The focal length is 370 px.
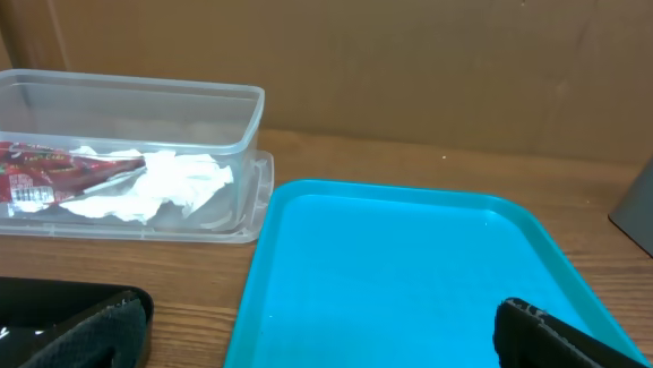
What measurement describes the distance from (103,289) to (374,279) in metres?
0.216

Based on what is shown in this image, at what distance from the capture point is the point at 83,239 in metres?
0.350

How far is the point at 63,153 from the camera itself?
320 mm

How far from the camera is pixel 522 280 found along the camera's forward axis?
354 mm

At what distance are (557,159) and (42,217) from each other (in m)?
0.724

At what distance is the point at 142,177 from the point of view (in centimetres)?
33.8

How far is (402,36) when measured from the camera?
53.3 cm

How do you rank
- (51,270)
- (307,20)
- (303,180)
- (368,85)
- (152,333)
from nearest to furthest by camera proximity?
(152,333), (51,270), (303,180), (307,20), (368,85)

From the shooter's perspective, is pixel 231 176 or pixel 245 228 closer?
pixel 231 176

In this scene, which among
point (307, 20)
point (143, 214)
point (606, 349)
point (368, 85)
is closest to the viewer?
point (606, 349)

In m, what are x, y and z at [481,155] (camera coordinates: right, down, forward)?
(0.253, -0.046, 0.602)

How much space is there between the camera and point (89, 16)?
54.6 centimetres

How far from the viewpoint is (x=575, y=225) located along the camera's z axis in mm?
448

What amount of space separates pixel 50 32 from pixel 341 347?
0.637m

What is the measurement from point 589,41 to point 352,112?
1.168ft

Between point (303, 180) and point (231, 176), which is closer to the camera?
point (231, 176)

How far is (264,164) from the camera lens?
0.479 m

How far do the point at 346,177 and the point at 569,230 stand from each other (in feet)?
0.914

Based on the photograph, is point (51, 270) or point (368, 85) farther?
point (368, 85)

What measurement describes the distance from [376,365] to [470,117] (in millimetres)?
452

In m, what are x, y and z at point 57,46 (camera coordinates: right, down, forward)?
(-0.428, -0.218, 0.571)

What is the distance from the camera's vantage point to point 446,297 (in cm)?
32.7

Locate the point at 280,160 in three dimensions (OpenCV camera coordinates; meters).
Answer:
(-0.067, -0.034, 0.531)
